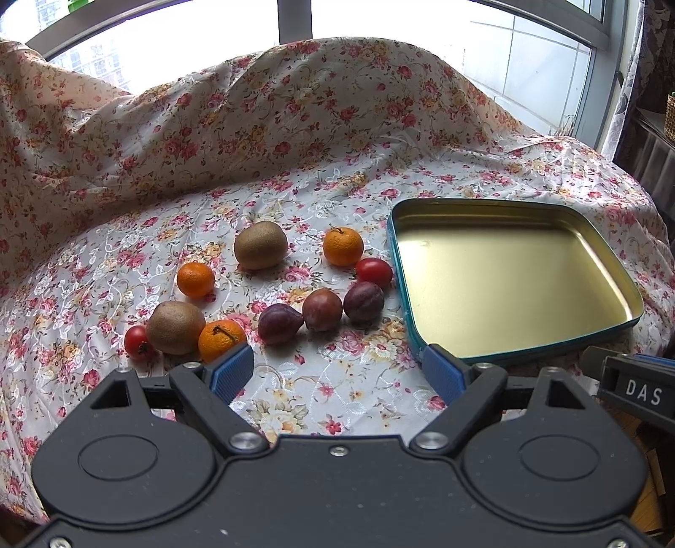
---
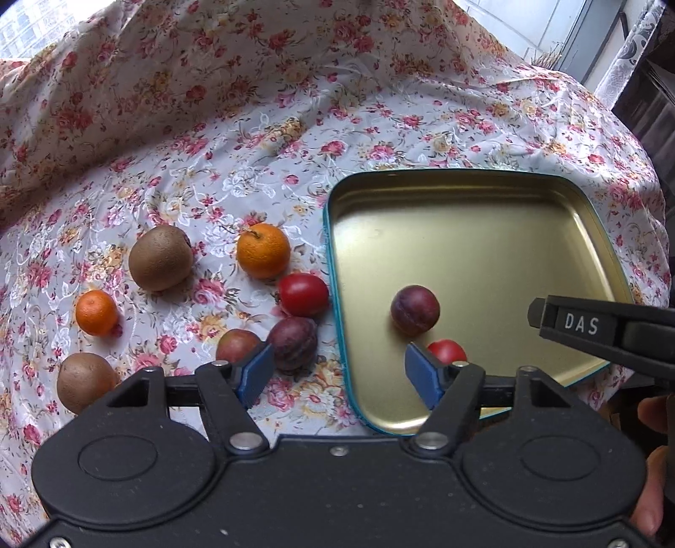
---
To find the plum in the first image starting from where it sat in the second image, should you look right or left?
Left
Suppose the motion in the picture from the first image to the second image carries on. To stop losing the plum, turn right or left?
Right
